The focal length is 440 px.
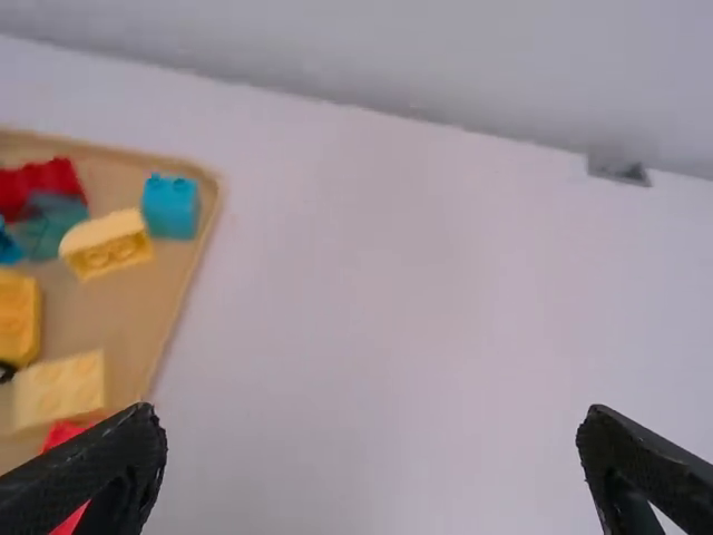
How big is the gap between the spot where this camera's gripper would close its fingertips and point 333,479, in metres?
0.162

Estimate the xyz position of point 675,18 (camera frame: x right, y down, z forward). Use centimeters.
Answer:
(25.2, -20.7, 35.2)

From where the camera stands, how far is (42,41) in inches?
16.98

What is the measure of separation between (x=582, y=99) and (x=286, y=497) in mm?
424

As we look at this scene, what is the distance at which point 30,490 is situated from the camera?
6.0 centimetres

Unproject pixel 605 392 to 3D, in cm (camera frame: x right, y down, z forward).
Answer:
(16.1, 8.2, 29.1)

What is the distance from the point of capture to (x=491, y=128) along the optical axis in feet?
1.483

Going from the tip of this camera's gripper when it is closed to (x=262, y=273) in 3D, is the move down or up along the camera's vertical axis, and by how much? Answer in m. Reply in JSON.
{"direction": "up", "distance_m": 0.033}

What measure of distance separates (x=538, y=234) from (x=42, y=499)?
36.4cm

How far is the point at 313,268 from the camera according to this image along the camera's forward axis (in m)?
0.309

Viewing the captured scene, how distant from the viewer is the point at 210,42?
16.30 inches

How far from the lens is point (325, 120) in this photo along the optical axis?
1.325 feet

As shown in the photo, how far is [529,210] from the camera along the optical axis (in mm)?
379

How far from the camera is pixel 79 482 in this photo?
0.069 metres

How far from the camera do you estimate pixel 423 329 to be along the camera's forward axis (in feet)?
0.971

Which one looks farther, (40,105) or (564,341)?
(40,105)

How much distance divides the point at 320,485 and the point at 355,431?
0.034 meters

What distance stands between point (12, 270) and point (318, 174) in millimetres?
219

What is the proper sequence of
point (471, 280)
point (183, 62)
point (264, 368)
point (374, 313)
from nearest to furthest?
point (264, 368) < point (374, 313) < point (471, 280) < point (183, 62)

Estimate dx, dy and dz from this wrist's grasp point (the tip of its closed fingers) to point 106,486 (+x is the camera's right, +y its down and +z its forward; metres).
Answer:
(-0.047, 0.004, -0.018)

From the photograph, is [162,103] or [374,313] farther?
[162,103]

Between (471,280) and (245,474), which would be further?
(471,280)

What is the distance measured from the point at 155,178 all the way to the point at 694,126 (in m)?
0.494

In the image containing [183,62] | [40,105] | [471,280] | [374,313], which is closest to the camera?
[374,313]

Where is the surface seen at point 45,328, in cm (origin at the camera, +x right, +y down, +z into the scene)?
(-19.0, 3.3, 25.4)

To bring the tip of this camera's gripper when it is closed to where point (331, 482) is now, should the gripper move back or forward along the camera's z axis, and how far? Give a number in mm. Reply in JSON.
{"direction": "forward", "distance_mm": 139}

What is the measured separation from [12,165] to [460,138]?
1.213 ft
